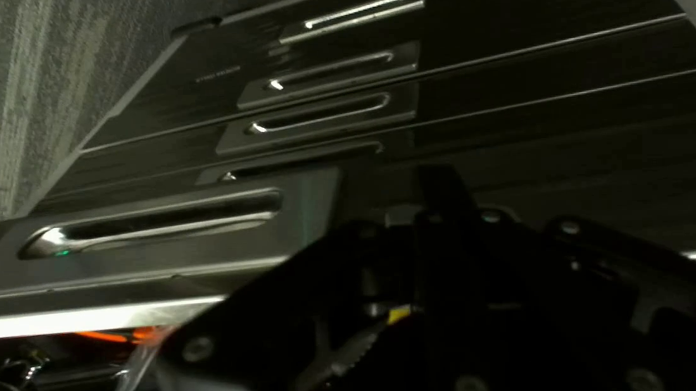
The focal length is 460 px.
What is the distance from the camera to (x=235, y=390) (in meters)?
0.08

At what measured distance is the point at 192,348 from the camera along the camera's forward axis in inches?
3.34

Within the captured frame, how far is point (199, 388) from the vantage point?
7.9 cm

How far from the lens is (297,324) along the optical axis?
91 millimetres
